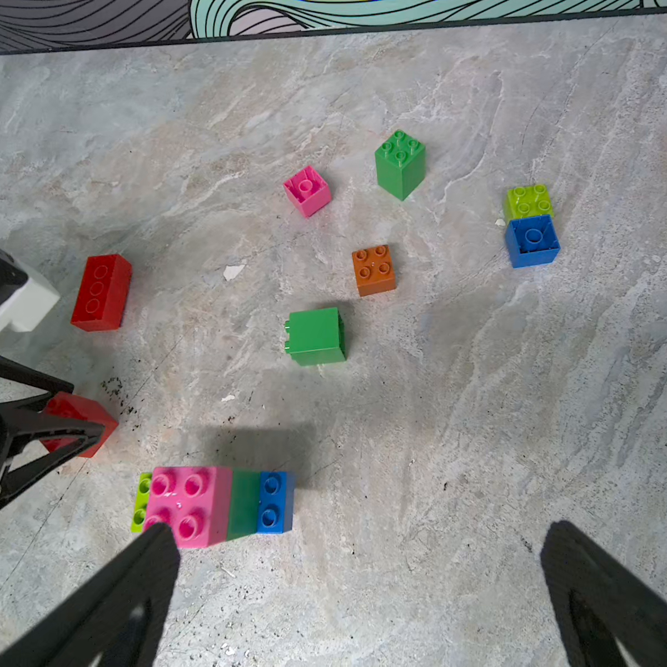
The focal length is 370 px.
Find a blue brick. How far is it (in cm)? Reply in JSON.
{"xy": [532, 242], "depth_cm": 31.9}
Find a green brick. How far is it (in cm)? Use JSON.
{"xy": [402, 154], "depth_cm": 33.2}
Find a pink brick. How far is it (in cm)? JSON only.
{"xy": [187, 492], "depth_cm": 16.9}
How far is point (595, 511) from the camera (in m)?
0.253
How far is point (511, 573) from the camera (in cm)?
24.5
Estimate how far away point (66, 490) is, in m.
0.293
